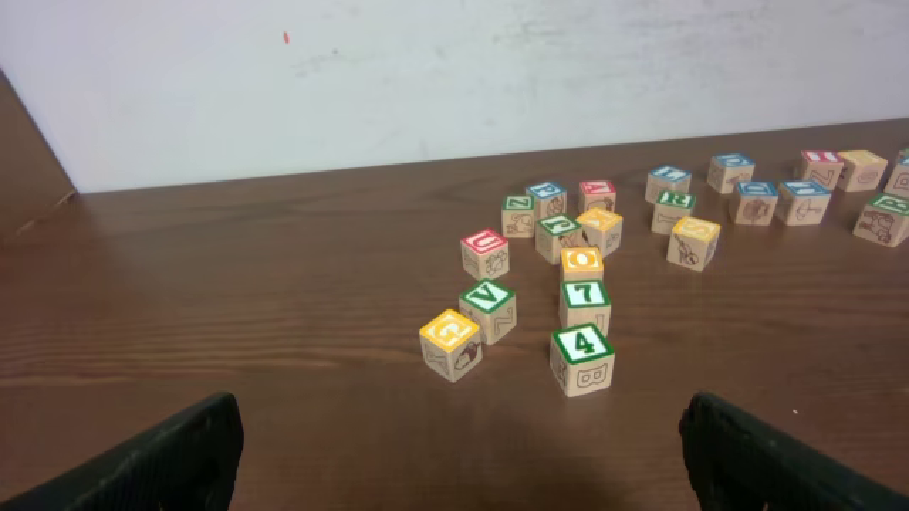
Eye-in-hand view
### By how much should the gripper move forward to bring its tips level with the yellow block at (450, 345)? [inches] Reply in plain English.
I'd say 6.6 in.

